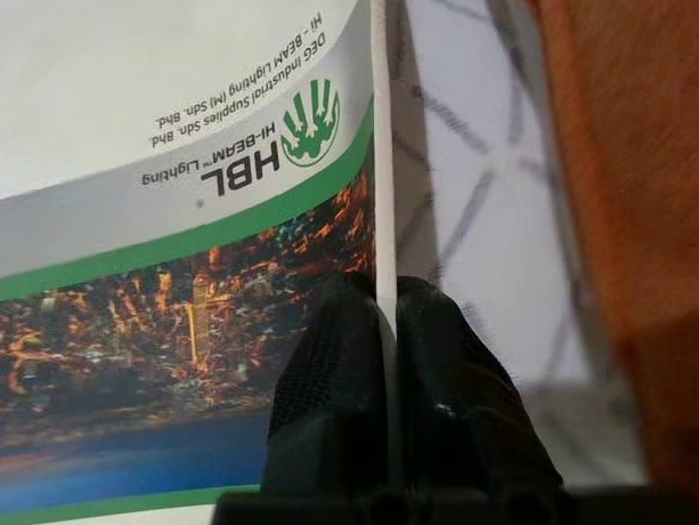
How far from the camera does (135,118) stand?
15.7 cm

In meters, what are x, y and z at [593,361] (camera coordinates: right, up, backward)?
(0.059, -0.024, -0.111)

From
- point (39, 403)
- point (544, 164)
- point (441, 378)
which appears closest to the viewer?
point (441, 378)

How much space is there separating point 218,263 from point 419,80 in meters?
0.081

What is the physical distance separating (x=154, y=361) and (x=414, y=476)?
0.333ft

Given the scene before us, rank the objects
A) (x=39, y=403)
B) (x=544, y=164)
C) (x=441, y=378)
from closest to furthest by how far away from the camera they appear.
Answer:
(x=441, y=378), (x=544, y=164), (x=39, y=403)

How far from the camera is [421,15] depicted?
13.4cm

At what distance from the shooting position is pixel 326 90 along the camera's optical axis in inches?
5.18

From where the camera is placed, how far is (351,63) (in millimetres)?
127

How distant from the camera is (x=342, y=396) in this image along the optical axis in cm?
6.3

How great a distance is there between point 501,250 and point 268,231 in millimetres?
67

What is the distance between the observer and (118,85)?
0.160 metres

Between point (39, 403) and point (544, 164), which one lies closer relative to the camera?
point (544, 164)

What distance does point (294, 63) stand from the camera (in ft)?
0.451

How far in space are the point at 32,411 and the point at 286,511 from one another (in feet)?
0.454

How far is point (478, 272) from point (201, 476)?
0.098 m

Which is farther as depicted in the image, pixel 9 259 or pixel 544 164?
pixel 9 259

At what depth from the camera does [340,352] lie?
0.230 ft

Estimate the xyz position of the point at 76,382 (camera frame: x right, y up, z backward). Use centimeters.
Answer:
(-8.8, -3.9, -14.9)

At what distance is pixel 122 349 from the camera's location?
0.147 metres

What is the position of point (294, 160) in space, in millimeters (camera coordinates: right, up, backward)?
(-16, 31, -137)

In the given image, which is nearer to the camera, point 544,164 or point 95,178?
point 544,164

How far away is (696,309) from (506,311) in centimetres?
4.0
